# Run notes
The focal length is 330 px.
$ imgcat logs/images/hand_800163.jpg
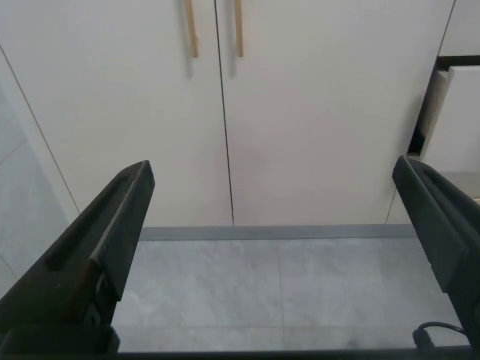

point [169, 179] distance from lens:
81 centimeters
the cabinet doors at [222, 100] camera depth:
68 centimeters
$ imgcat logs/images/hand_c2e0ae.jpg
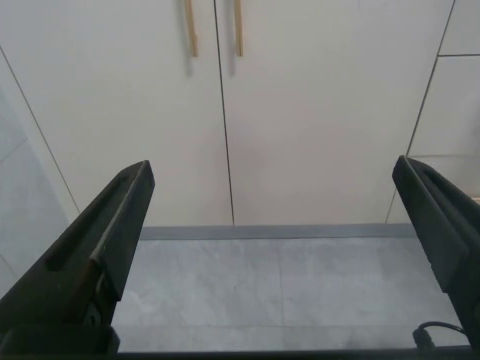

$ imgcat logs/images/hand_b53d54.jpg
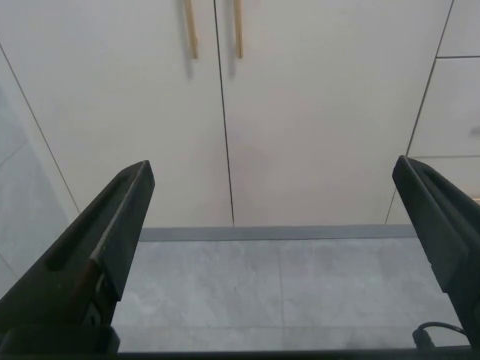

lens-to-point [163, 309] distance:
86 centimeters
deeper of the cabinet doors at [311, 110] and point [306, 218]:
point [306, 218]
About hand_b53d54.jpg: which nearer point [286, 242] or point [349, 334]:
point [349, 334]
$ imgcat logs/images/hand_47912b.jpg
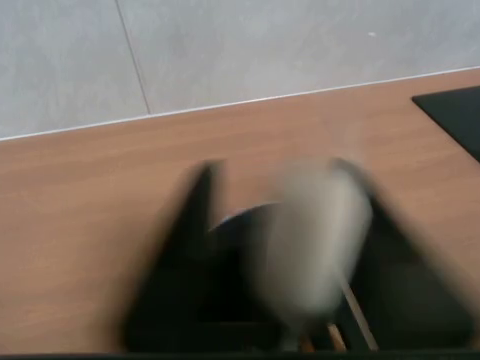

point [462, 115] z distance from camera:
51 centimeters
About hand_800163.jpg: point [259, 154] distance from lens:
77 centimeters
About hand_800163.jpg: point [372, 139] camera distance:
74 centimeters
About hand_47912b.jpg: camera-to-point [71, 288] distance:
38 centimeters
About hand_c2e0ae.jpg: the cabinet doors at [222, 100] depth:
68 centimeters
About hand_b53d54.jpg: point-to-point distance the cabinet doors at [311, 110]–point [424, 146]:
29 centimeters
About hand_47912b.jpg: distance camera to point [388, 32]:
63 centimeters
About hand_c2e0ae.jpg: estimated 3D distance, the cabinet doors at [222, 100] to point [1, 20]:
41 centimeters
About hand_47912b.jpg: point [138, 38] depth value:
55 centimeters
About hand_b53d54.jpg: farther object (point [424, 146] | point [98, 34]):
point [424, 146]
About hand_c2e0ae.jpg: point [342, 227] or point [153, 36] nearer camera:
point [153, 36]
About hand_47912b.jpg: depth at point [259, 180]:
50 centimeters
